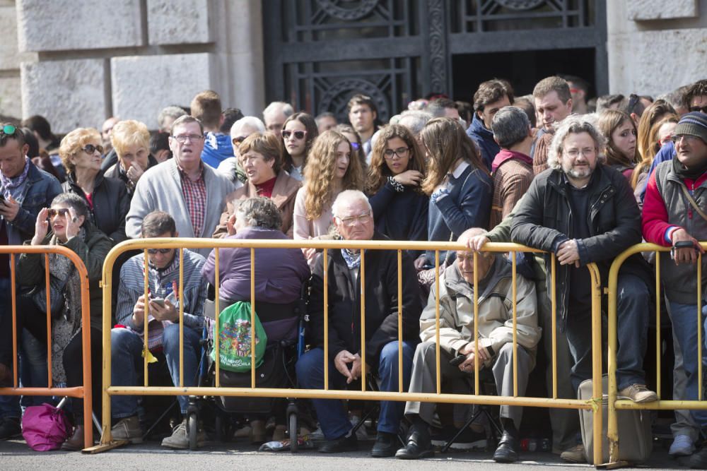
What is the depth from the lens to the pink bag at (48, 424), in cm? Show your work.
Edges: (21, 425), (70, 425)
Physical size across the line of sight ≈ 28.0 cm
Size in pixels = 70 − 21 = 49 px
Focal length ≈ 2220 px
Depth = focal length × physical size / size in pixels = 2220 × 28.0 / 49 = 1268.6 cm
